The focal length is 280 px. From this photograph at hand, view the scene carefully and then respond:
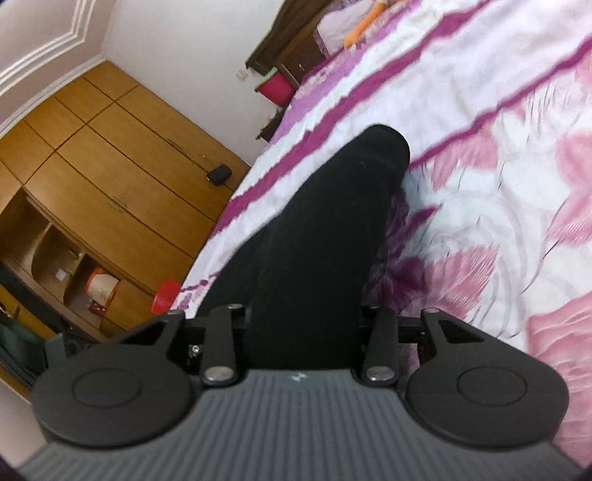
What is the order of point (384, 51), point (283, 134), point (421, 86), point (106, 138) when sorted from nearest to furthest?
point (421, 86) < point (384, 51) < point (283, 134) < point (106, 138)

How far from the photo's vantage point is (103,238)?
64.09 inches

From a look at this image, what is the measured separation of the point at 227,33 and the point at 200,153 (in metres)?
1.169

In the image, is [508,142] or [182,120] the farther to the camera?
[182,120]

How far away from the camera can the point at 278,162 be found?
75.0 cm

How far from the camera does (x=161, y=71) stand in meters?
2.132

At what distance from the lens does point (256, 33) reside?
1737 mm

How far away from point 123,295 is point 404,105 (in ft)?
6.838

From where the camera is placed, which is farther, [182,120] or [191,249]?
[182,120]

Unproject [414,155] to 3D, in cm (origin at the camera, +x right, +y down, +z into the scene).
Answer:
(10.2, -6.6, 22.4)

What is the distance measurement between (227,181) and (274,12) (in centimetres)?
158.6

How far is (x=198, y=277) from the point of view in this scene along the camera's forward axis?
2.248 ft

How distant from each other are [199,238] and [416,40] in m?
2.088

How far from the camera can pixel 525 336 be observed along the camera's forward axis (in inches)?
3.08

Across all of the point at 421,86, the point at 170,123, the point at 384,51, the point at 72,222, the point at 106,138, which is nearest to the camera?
the point at 421,86

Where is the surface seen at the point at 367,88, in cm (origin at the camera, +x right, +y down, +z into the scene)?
(12.6, -26.3, 45.5)

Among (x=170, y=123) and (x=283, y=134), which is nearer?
(x=283, y=134)

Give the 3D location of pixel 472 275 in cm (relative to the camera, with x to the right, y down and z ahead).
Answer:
(8.8, 2.4, 12.0)

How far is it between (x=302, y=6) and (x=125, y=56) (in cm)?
194.2

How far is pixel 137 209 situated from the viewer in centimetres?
188.3

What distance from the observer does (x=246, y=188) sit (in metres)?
0.944

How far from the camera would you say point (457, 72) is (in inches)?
8.37

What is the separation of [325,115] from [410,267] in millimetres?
544
